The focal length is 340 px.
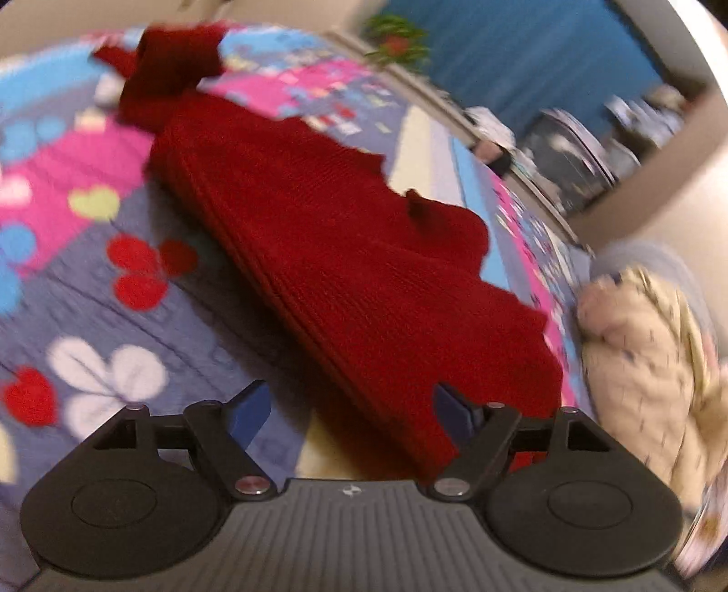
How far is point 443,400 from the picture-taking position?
126 mm

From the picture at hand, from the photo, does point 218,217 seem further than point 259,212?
No

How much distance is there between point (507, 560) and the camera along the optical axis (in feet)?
0.12

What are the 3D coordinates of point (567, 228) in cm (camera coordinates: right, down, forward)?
(133.5, -47.5, 177.5)

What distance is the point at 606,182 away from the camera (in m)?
1.56

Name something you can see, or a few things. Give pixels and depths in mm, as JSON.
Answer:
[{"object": "small dark red knitted garment", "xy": [346, 255], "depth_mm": 244}, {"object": "flowered bedspread", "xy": [91, 283], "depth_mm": 161}]

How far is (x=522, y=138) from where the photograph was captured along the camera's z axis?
1.94 metres

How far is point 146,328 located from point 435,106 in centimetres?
183.9

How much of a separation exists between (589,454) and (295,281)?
0.17 m

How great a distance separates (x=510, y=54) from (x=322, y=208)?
2339 millimetres

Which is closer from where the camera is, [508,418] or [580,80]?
[508,418]

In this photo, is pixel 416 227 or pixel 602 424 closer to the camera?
pixel 416 227

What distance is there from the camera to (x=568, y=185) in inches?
66.36

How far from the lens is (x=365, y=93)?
82.8 cm

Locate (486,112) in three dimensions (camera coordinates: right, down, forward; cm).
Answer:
(81.5, -118.5, 173.2)

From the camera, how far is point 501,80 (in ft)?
5.84

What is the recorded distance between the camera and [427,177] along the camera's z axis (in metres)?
0.65

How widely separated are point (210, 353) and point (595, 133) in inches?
111.66
